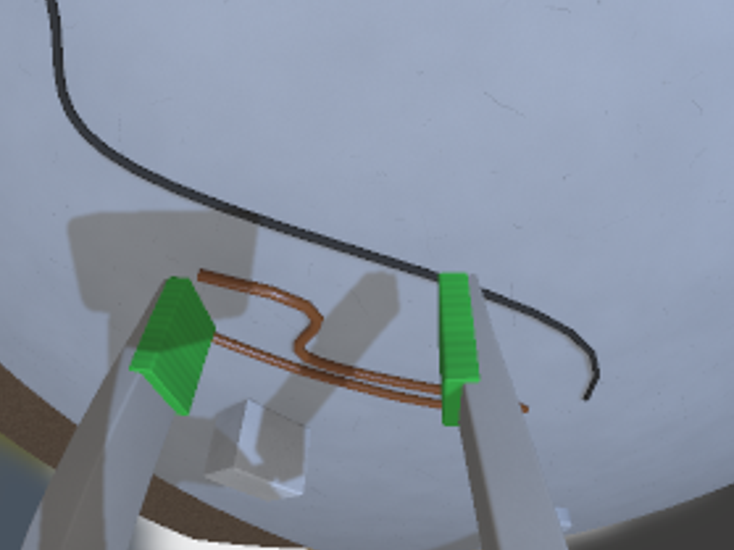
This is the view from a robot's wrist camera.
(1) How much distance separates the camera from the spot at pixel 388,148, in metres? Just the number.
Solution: 0.125
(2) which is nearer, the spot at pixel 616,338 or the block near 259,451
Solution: spot at pixel 616,338
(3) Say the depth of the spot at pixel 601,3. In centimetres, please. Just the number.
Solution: 8.8
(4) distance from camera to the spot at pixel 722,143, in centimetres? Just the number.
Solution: 11.0
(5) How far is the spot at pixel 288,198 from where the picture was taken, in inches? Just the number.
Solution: 5.5
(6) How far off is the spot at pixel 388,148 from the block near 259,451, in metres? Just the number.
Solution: 0.174
